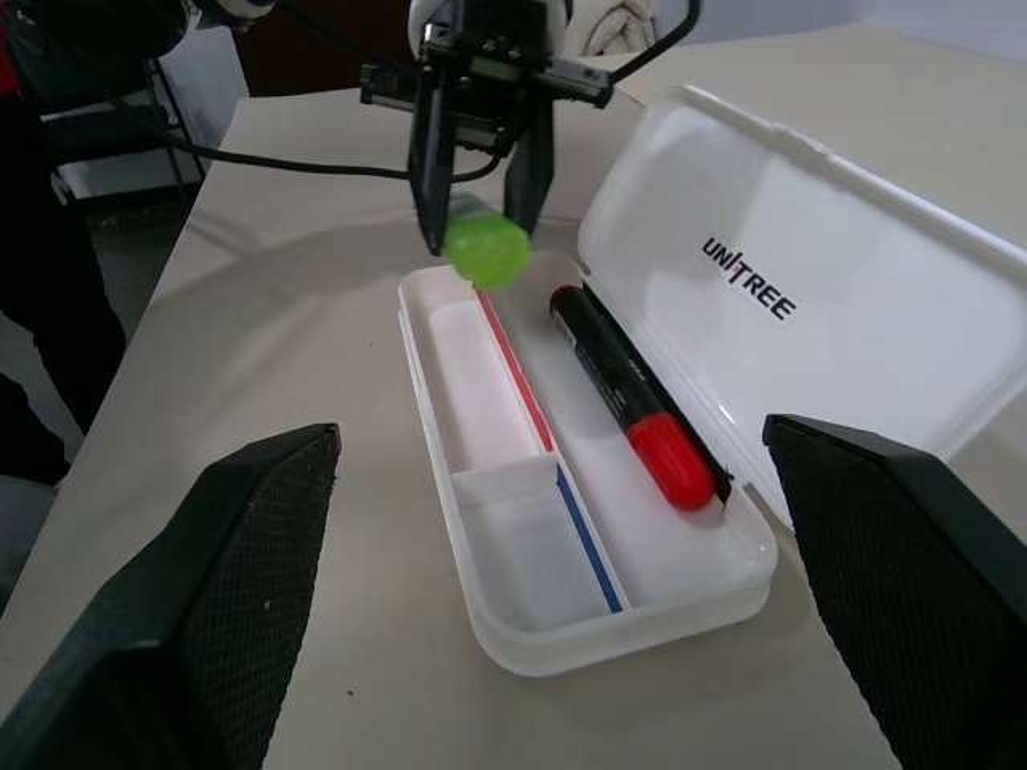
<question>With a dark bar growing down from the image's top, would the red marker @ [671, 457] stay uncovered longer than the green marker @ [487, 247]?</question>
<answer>yes</answer>
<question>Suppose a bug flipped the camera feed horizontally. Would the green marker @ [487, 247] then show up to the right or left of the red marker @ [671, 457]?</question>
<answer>right</answer>
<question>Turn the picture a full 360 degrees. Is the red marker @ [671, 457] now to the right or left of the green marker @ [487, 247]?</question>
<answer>right</answer>
